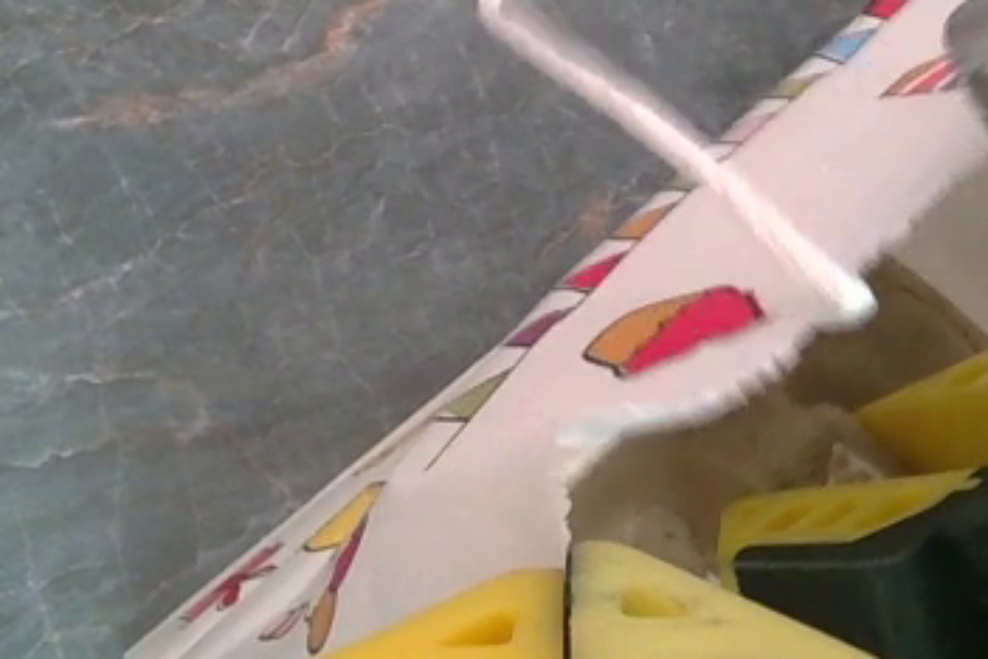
Q: Tell me whether the jaws would still fall short of the white handle once pushed 0.8 m along their axis.
A: Yes B: No
A: B: No
Q: For the white handle, what's the left/right correction for the gripper?
A: 0.024 m left B: 0.024 m right
A: A: 0.024 m left
